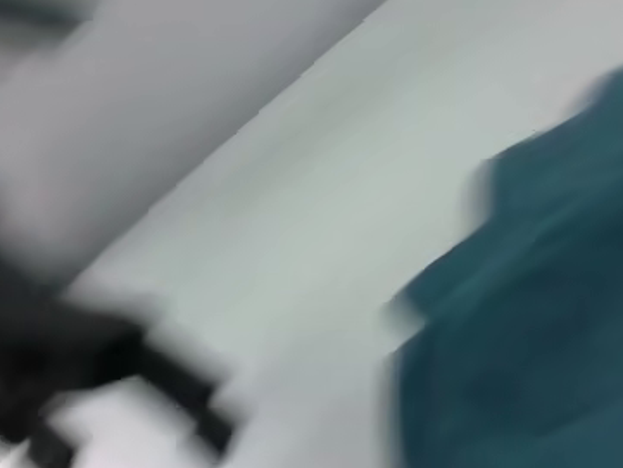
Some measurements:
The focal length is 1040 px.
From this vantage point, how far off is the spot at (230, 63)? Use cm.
85.0 cm

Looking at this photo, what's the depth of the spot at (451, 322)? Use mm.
484 mm

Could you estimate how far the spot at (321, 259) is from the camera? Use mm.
604 mm

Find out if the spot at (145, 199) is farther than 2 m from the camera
no

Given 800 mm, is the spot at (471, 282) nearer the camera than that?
yes

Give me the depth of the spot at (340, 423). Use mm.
491 mm

